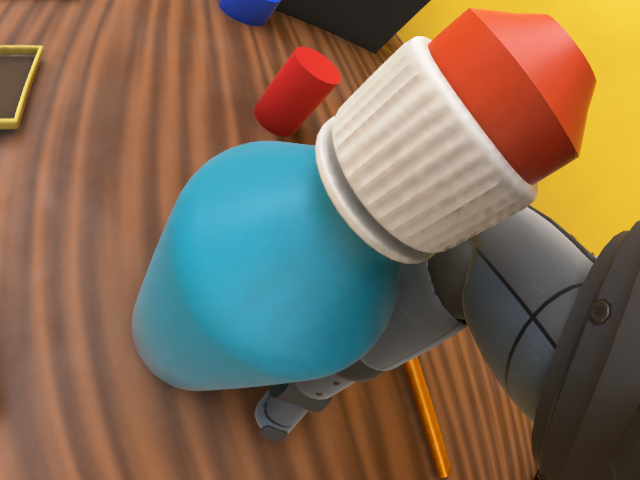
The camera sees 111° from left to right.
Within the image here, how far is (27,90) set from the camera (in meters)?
0.106

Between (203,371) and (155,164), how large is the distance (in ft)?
0.393

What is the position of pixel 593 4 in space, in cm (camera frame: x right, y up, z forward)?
(63.6, 54.8, 43.8)

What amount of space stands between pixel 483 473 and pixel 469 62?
281mm

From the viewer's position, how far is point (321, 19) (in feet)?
1.074

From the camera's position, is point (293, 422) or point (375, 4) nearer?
point (293, 422)

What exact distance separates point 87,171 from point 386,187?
5.80 inches

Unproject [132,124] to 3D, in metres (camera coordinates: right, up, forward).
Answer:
(-0.099, 0.061, 0.148)

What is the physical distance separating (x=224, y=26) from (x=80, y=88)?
0.148m

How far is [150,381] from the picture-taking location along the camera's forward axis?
0.355 ft

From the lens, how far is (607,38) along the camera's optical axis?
1.438 ft

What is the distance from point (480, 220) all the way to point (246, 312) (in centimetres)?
3.4

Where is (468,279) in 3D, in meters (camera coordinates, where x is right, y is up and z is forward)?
(0.030, -0.008, 0.062)

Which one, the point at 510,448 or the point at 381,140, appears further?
the point at 510,448

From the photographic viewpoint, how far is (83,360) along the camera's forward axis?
96 millimetres

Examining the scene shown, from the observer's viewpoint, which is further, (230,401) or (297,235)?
(230,401)

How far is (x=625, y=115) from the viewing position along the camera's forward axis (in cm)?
44.9

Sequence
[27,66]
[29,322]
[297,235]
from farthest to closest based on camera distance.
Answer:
[27,66] → [29,322] → [297,235]

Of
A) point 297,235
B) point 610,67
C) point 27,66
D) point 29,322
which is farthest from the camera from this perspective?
point 610,67

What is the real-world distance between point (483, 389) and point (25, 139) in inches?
13.58

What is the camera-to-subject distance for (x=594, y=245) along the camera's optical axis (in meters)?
0.535

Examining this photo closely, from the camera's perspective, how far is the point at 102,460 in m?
0.083

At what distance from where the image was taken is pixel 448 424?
0.191 m
